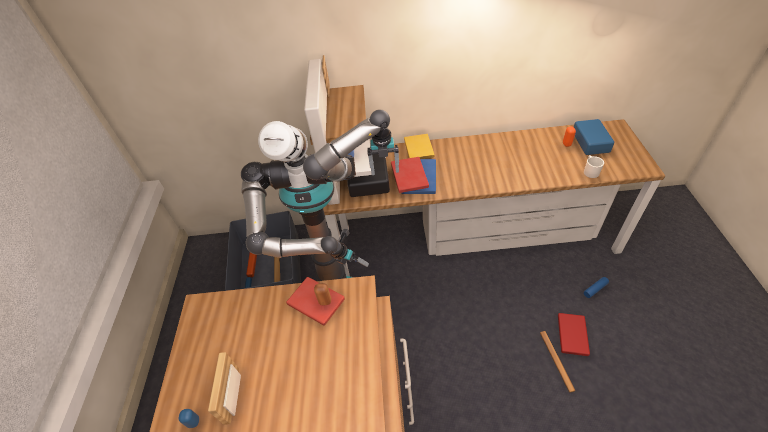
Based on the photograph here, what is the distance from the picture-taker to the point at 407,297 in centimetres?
297.1

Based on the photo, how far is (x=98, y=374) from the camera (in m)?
2.36

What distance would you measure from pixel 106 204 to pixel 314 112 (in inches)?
53.66

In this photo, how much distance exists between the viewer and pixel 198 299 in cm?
205.4

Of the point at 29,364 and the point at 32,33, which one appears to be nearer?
the point at 29,364

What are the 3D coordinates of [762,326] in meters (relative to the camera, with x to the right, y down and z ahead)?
(2.292, 0.669, 2.647)

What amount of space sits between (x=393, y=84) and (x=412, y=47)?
0.25 m

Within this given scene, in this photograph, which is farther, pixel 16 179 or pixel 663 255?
pixel 663 255

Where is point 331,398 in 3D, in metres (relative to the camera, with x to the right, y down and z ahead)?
(-0.204, 0.711, 1.702)

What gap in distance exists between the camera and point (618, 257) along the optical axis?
10.014 ft

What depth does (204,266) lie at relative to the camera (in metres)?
3.28

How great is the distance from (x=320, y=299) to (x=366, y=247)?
1403mm

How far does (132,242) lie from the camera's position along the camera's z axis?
8.383 feet

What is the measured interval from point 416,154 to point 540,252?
3.890 ft

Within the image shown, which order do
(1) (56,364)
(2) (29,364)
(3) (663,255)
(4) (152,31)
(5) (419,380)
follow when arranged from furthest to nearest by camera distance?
(3) (663,255)
(5) (419,380)
(4) (152,31)
(1) (56,364)
(2) (29,364)

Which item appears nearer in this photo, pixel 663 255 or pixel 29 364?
pixel 29 364

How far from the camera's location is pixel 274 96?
8.587ft

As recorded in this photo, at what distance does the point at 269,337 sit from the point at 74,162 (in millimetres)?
1399

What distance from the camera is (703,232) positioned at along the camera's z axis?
3.14 meters

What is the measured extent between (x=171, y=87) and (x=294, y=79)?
0.71 m

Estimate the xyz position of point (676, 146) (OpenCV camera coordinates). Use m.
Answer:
(2.108, -0.501, 3.150)

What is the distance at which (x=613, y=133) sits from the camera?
2.77 m

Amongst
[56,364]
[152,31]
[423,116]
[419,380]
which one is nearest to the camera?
[56,364]
